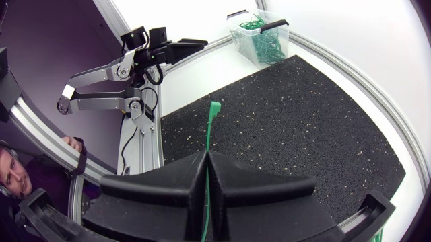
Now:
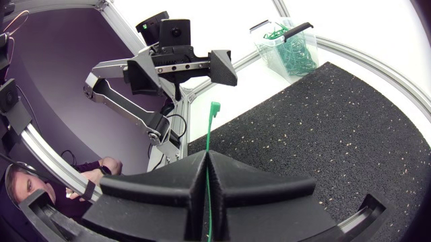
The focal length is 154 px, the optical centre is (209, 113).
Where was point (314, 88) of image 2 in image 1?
[281, 76]
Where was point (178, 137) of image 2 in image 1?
[152, 110]
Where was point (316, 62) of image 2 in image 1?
[285, 53]
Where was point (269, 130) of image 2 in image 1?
[239, 107]
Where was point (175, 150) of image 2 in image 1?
[149, 123]
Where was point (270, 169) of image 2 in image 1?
[240, 140]
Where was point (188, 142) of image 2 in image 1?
[161, 115]
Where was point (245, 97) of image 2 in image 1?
[215, 77]
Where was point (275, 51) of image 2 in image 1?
[249, 39]
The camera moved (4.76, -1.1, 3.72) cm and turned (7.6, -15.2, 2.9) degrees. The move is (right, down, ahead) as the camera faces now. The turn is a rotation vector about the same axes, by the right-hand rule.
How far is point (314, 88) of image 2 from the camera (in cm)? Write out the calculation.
In image 1: (281, 76)
Lens distortion: too large to triangulate
Depth ≈ 36.4 cm
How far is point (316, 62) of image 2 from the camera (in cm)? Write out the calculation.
In image 1: (285, 53)
Lens distortion: too large to triangulate
Depth ≈ 40.5 cm
